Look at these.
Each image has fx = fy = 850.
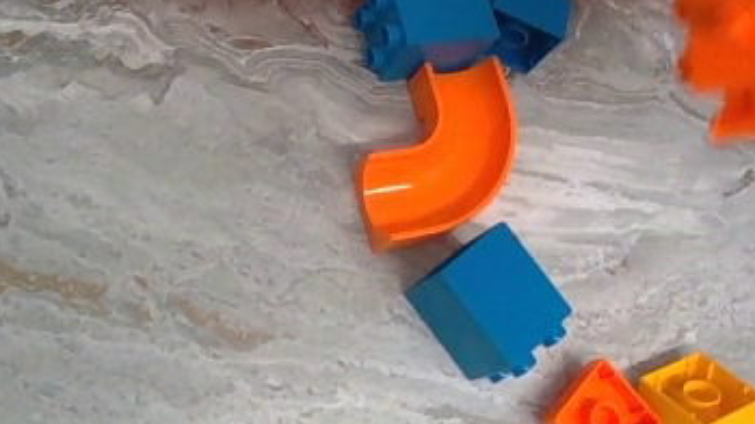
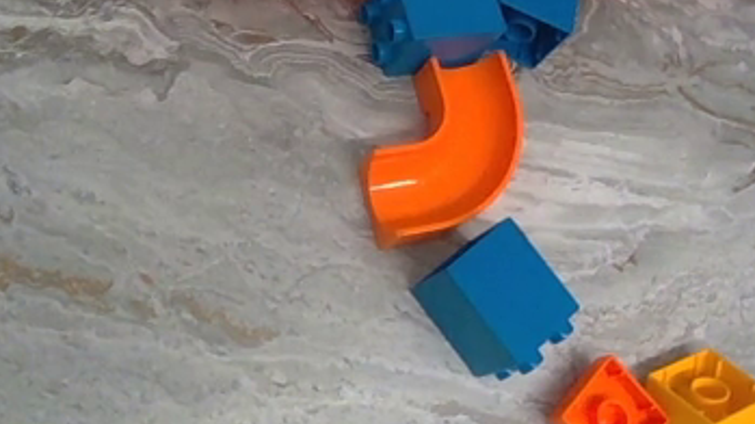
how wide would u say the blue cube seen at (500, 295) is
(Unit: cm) 4.4 cm
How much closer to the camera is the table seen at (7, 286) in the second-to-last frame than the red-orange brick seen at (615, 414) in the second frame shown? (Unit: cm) 4.2 cm
